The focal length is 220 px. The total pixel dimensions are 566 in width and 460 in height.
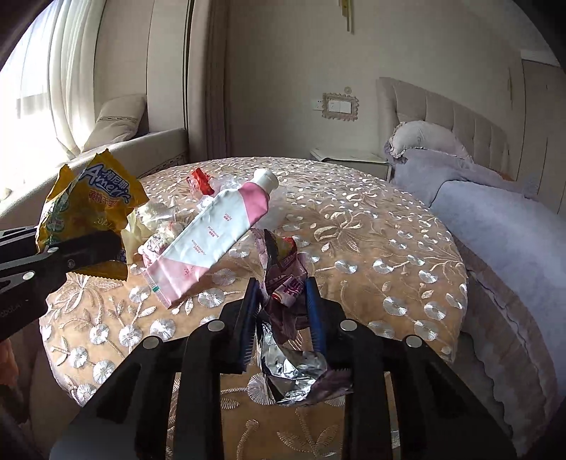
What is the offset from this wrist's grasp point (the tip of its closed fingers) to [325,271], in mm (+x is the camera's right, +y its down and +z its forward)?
(44, 4, 92)

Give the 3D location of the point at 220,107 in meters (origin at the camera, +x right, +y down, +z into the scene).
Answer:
(-0.350, -0.707, 1.046)

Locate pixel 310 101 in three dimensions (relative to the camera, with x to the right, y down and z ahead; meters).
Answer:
(0.198, -0.915, 1.310)

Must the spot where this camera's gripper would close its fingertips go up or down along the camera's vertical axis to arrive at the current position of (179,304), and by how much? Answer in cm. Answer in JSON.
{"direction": "down", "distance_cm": 2.9}

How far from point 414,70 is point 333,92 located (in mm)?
768

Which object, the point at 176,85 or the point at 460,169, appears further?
the point at 460,169

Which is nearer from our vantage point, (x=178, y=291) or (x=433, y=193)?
(x=178, y=291)

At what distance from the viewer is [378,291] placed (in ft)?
0.630

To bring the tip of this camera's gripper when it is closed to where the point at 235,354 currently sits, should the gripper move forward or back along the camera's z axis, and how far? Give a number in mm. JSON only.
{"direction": "back", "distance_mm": 62}

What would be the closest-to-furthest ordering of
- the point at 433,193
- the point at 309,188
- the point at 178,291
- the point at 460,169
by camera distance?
the point at 178,291 → the point at 309,188 → the point at 433,193 → the point at 460,169

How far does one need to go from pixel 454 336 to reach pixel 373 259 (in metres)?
0.131

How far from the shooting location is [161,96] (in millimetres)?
883

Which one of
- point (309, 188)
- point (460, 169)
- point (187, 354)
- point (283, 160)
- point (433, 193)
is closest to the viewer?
point (187, 354)

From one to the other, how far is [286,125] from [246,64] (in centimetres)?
54.3

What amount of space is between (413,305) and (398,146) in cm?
129.2

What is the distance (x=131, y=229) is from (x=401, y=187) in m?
1.284

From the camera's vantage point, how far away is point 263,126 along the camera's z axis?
1.388m

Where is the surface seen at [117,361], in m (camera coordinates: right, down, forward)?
(-0.131, 0.103, 0.112)

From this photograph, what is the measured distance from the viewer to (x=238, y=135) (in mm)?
1404

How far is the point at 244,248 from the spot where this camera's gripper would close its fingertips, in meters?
0.134

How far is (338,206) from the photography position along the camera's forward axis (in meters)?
0.360

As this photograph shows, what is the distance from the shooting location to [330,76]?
1.210m

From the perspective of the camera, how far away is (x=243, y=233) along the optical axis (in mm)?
205

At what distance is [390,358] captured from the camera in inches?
2.38

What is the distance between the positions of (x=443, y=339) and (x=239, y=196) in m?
0.234

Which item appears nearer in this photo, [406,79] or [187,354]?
[187,354]

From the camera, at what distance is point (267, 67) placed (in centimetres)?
116.2
